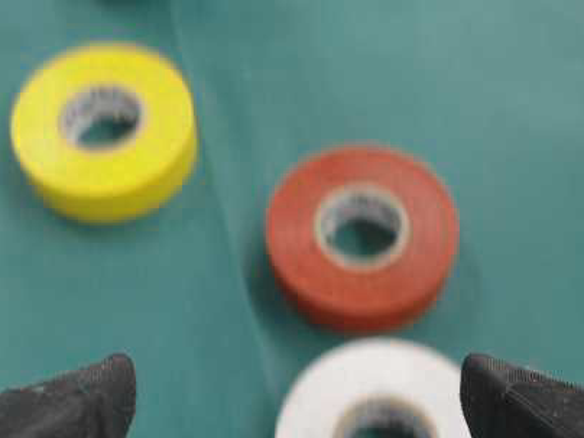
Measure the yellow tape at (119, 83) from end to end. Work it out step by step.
Real span ≈ 7.4 cm
Opposite edges: (19, 161), (191, 104)
Apparent span = √((191 − 19)² + (161 − 104)²) = 181 px
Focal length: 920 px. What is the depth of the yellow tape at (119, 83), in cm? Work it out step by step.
Distance from the camera = focal length × real span ÷ apparent span = 920 × 7.4 ÷ 181 = 37.6 cm
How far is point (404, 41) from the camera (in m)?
0.421
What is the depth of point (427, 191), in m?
0.360
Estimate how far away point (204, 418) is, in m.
0.339
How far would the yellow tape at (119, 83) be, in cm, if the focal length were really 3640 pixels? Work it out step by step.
Distance from the camera = focal length × real span ÷ apparent span = 3640 × 7.4 ÷ 181 = 148.8 cm
